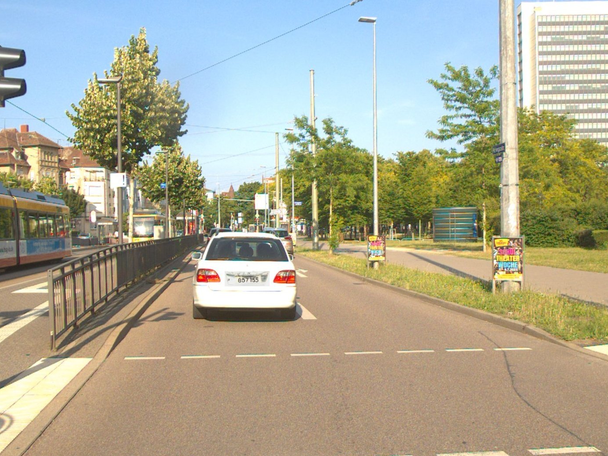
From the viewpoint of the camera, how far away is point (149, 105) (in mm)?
19792

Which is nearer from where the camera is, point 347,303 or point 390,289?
point 347,303

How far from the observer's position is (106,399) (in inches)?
257

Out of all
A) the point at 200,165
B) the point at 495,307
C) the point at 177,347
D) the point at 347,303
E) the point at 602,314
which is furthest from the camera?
the point at 200,165

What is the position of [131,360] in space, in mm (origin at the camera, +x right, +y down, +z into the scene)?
(-2058, 1511, 8498)

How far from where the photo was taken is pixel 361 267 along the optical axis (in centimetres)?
2656

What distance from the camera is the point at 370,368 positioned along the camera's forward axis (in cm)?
802

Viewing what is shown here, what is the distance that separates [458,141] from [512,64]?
20.2 m

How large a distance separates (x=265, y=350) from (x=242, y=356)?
387 millimetres

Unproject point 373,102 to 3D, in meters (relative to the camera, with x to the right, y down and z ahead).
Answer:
(2.53, -4.31, 25.76)

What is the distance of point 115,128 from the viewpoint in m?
18.8

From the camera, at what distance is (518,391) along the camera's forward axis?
6.74m

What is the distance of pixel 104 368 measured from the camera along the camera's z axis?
8.09m

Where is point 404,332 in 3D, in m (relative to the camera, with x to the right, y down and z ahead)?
(1.51, 1.50, 10.70)

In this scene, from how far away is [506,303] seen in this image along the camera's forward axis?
43.1 feet

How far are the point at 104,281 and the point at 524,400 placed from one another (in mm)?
8468

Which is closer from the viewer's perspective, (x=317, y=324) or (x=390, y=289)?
(x=317, y=324)

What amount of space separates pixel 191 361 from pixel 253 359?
746 millimetres

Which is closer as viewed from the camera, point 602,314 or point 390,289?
point 602,314

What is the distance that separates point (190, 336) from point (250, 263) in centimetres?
147

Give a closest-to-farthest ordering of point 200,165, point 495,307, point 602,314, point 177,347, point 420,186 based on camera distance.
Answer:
1. point 177,347
2. point 602,314
3. point 495,307
4. point 200,165
5. point 420,186

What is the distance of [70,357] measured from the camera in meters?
8.49

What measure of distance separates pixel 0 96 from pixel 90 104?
42.4ft
